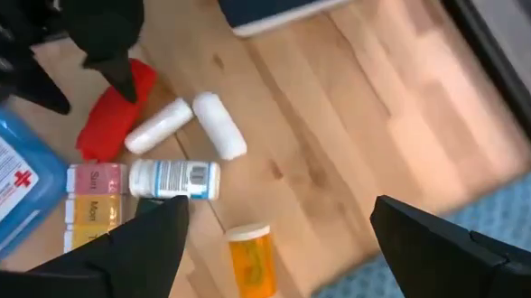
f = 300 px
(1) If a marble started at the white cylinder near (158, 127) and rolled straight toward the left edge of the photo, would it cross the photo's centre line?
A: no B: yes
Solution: A: no
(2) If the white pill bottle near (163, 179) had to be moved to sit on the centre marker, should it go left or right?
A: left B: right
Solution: B: right
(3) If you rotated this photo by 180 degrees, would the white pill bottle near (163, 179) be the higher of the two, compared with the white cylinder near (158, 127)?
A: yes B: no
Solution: A: yes
